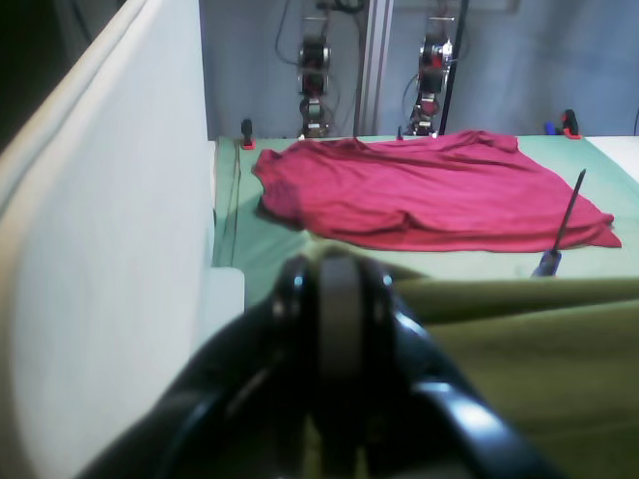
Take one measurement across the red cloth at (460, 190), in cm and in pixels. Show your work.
True size ≈ 62.1 cm
Edge pixels: (264, 189), (570, 192)
Size in pixels = sqrt((570 - 264)^2 + (192 - 189)^2) = 306 px
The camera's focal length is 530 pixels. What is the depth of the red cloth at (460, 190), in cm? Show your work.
Distance = focal length * true size / size in pixels = 530 * 62.1 / 306 = 107.6 cm
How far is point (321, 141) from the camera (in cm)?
125.3
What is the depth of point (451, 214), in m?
1.00
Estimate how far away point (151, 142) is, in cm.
37.1
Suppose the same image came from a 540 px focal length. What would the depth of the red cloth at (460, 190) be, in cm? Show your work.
Distance = focal length * true size / size in pixels = 540 * 62.1 / 306 = 109.6 cm
